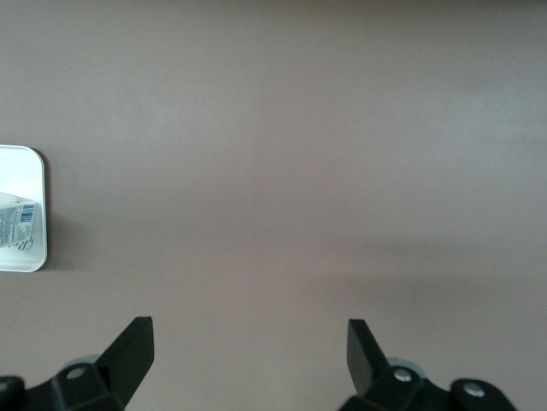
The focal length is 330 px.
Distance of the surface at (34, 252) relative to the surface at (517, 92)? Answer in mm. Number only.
865
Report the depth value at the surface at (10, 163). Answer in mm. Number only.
565
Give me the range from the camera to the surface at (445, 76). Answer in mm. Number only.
539
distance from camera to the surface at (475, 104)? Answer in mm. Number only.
544
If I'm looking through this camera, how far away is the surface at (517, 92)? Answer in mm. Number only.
541
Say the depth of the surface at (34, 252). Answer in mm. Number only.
575
